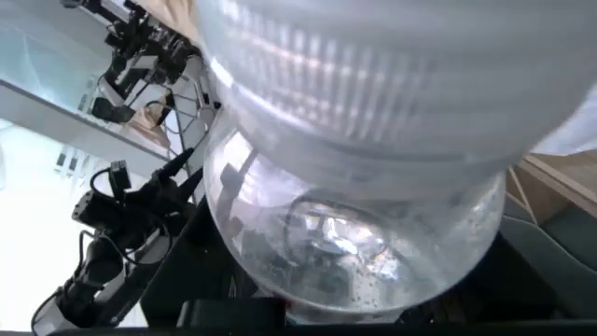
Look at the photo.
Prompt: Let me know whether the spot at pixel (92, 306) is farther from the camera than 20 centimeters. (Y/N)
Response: Y

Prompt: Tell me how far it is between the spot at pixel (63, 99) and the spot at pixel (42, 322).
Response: 225.5 centimeters

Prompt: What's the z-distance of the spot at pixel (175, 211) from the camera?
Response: 48.2 centimeters

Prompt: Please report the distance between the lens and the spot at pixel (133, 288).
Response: 44.6 centimeters

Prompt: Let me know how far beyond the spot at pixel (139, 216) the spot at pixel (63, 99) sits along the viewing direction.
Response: 166.4 centimeters

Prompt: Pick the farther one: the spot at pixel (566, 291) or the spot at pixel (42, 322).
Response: the spot at pixel (566, 291)

